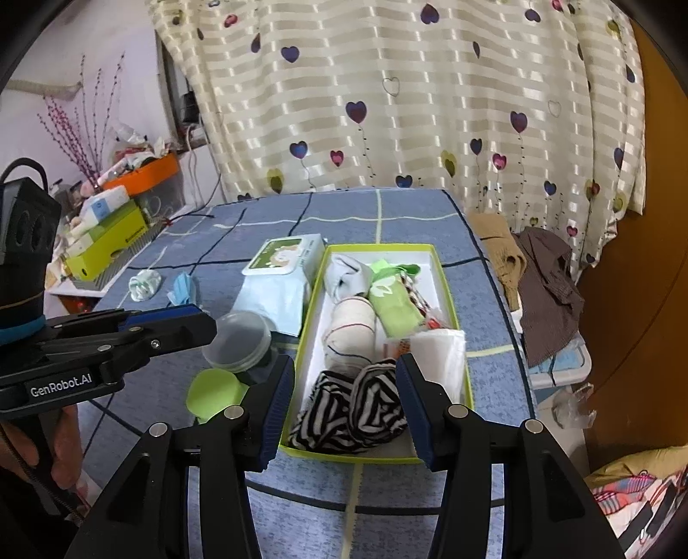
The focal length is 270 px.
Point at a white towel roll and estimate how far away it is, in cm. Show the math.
Pixel: (349, 336)
Opposite edges: (323, 336), (374, 337)
Size in pixels = sqrt((374 - 323)^2 + (337 - 336)^2) = 51 px
Actual size: about 4.8 cm
Distance = focal length * actual size / size in pixels = 270 * 4.8 / 51 = 25.4 cm
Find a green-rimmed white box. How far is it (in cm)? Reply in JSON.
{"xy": [431, 282], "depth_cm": 34.9}
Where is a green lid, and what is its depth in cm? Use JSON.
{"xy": [216, 389], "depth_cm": 19.1}
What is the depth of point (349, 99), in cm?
56.2
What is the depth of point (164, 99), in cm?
56.9
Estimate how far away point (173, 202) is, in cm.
77.8
